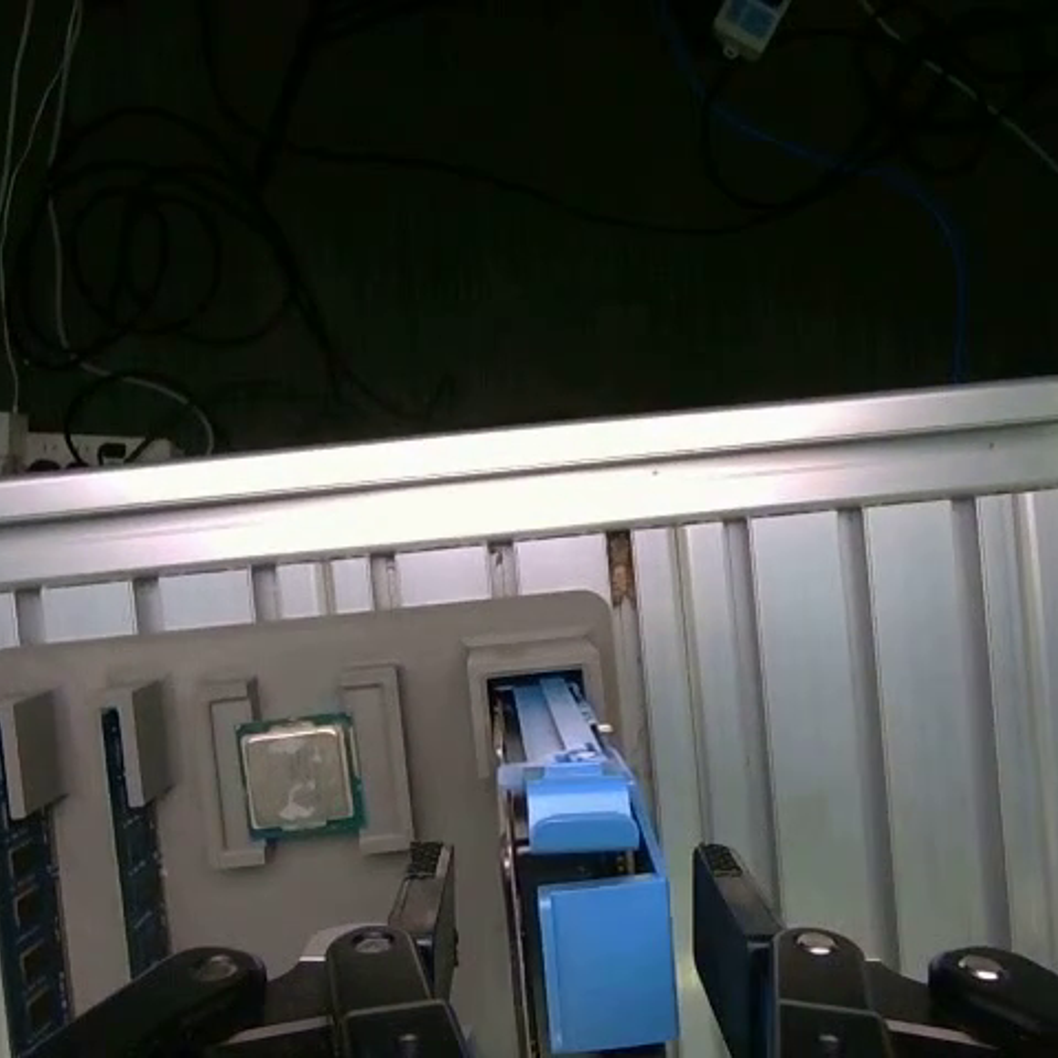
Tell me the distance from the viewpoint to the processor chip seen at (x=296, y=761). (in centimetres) 27.1 centimetres
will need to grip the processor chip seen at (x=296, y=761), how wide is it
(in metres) 0.034 metres
